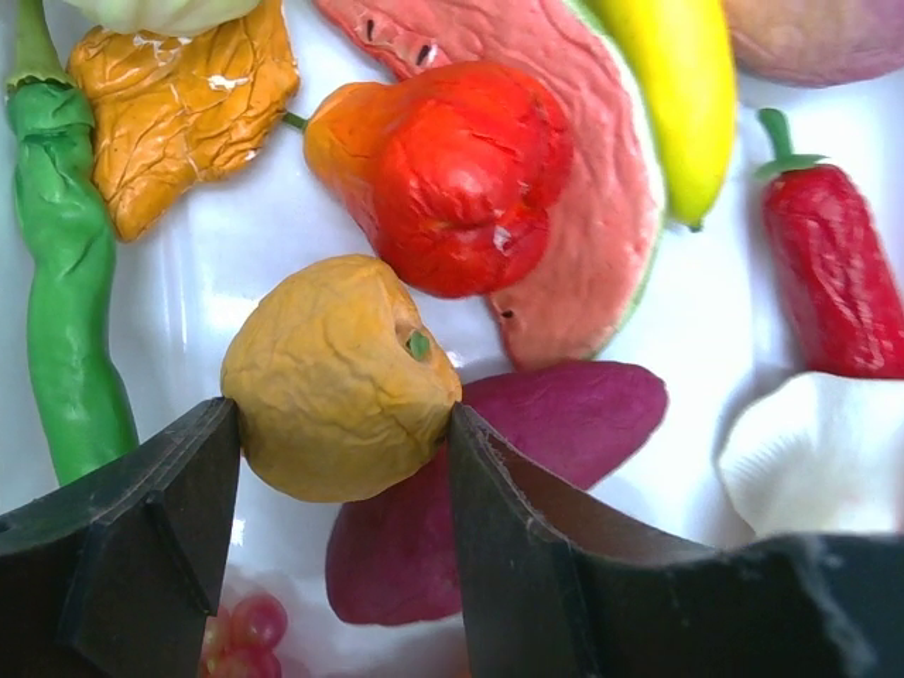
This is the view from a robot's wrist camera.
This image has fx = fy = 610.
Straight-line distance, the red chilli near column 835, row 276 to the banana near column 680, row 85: 7.5 centimeters.
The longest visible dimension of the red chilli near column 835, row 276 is 8.7 centimeters.
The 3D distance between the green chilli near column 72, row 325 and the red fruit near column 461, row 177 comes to 10.6 centimeters.
